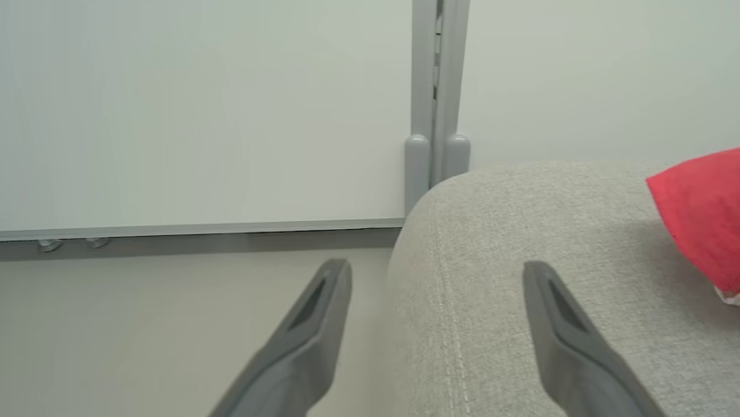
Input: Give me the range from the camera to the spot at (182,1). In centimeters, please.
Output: That's 60.2 centimeters.
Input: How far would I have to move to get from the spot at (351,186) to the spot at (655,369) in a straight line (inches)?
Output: approx 23.6 inches
